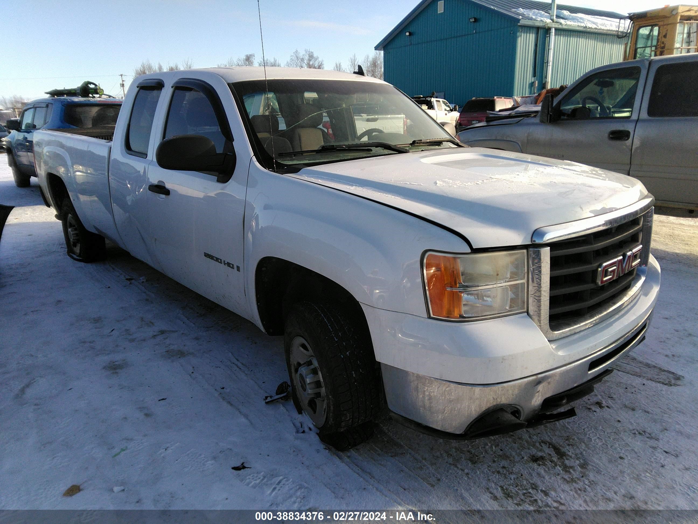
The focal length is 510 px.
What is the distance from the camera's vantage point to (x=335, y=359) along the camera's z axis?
7.19ft

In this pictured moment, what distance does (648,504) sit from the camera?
2109 millimetres

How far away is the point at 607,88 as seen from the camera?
570 centimetres

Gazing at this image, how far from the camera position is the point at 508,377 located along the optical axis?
183cm

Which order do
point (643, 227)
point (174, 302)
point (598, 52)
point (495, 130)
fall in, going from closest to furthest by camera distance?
1. point (643, 227)
2. point (174, 302)
3. point (495, 130)
4. point (598, 52)

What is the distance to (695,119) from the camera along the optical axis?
4859mm

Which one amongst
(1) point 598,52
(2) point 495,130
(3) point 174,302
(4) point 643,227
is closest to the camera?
(4) point 643,227

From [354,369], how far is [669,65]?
16.3 feet

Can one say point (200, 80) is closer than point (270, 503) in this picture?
No

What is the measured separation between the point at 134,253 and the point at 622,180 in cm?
359

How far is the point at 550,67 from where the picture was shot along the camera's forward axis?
26.3 m

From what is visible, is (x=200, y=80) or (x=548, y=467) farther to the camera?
(x=200, y=80)

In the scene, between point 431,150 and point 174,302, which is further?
point 174,302

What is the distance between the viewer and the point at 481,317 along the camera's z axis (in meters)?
1.87

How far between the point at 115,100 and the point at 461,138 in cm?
597

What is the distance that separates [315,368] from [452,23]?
29647 millimetres

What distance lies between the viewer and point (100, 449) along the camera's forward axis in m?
2.50

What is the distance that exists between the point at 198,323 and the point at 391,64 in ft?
104

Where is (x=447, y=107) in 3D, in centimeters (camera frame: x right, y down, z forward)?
(432, -673, 2233)

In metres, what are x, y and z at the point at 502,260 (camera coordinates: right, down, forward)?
(0.56, -0.01, 1.88)

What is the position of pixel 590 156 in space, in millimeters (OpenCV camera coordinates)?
(2690, -1174, 5691)

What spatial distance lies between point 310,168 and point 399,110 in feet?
4.11

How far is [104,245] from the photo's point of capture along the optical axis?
5.68 m
